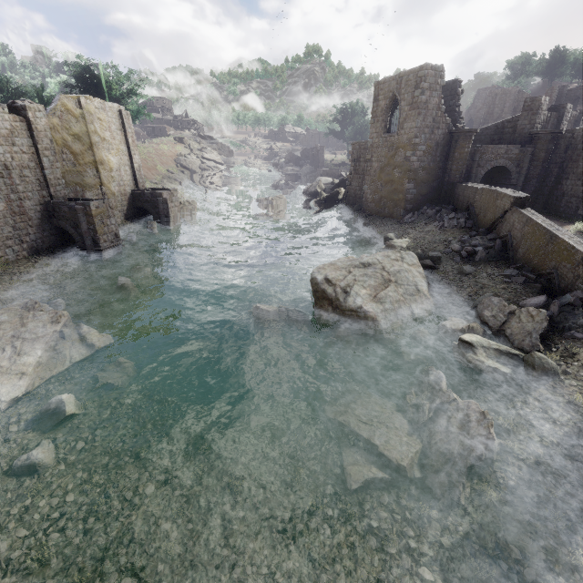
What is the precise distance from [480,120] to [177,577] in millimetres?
72075

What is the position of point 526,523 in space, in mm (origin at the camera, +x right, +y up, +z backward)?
(5475, -5390, -6777)

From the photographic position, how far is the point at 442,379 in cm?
1016

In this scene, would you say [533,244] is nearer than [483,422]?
No

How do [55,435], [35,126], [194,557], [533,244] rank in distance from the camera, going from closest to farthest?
[194,557]
[55,435]
[533,244]
[35,126]

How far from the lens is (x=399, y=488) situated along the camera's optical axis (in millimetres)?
7953

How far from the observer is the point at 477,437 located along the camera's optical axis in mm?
7922

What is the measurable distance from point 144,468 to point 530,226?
19433mm

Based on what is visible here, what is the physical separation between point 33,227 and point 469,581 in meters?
25.6

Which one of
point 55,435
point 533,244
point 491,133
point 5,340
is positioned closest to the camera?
point 55,435

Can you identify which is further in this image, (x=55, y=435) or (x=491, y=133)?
(x=491, y=133)

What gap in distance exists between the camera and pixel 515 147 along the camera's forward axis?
2444 cm

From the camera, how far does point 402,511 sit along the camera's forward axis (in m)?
7.45

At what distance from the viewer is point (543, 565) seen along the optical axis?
6.12m

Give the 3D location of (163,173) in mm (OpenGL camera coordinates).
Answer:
(-21377, 19703, -48688)

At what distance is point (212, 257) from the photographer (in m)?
23.6

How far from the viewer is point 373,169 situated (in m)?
28.2

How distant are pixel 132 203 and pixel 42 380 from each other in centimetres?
2166

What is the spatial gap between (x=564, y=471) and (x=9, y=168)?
90.9 feet

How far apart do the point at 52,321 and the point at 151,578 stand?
412 inches

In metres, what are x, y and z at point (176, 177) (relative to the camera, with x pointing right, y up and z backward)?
(-19.96, 19.81, -50.50)

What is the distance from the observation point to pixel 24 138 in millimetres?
17578
